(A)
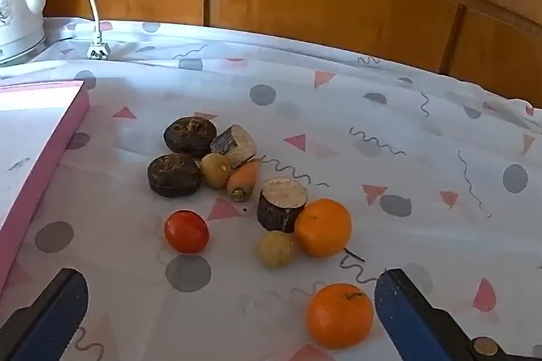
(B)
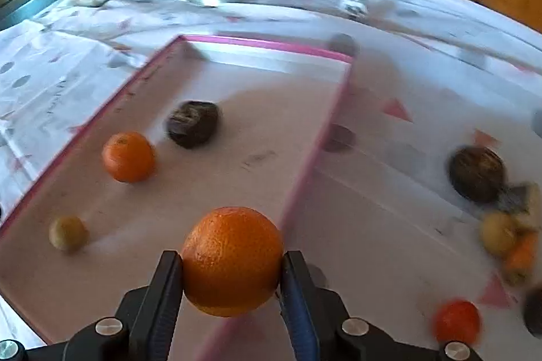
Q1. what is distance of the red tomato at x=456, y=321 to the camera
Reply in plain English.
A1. 15.1 cm.

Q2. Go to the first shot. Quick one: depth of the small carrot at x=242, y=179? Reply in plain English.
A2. It's 28.3 cm away.

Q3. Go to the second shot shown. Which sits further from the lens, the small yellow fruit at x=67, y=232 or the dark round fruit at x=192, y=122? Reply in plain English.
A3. The dark round fruit is further.

